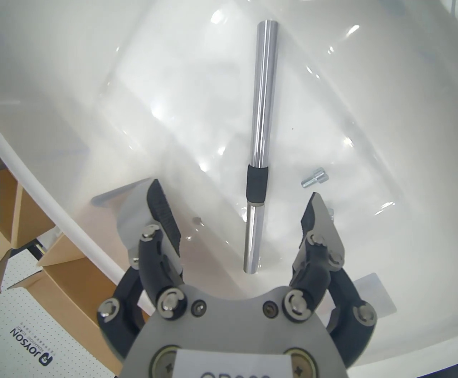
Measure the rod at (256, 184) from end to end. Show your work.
Real size ≈ 23.9 cm
Edges: (251, 274), (268, 20)
Size in pixels = sqrt((268 - 251)^2 + (274 - 20)^2) = 255 px
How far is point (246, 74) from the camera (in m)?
0.14
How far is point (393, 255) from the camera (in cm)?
16.0
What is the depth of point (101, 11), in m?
0.14
